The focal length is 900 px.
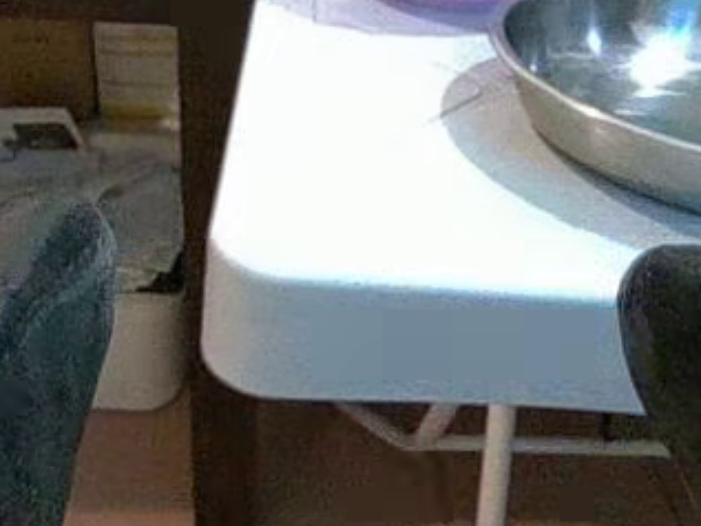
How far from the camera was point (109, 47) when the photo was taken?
1.138 metres

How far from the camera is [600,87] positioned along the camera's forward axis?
333 millimetres

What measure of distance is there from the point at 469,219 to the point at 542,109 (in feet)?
0.165

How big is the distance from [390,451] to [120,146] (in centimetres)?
51.8

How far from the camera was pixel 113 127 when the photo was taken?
46.73 inches

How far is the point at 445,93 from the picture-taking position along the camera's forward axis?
1.091ft

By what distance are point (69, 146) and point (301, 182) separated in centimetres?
93.1

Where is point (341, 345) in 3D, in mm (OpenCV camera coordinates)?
(-2, 22, 244)

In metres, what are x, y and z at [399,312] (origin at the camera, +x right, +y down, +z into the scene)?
(0.013, 0.013, 0.238)

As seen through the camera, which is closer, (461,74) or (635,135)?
(635,135)

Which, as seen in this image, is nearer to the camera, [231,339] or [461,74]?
[231,339]

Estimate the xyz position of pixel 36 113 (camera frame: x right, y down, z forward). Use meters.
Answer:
(-0.390, -0.186, 1.094)

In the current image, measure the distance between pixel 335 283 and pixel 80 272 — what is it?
0.485 ft

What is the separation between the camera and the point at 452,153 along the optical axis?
0.964 ft

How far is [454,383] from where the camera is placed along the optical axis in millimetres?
251

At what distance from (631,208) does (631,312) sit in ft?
0.578

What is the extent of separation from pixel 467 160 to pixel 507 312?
0.071 meters

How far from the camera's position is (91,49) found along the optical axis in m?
1.132

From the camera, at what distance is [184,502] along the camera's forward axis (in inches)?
40.90

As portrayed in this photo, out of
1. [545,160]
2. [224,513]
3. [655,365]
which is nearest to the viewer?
[655,365]

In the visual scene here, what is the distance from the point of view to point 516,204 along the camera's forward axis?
270 millimetres

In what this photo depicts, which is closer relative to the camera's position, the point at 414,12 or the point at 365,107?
the point at 365,107

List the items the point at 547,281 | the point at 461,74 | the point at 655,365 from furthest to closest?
the point at 461,74, the point at 547,281, the point at 655,365
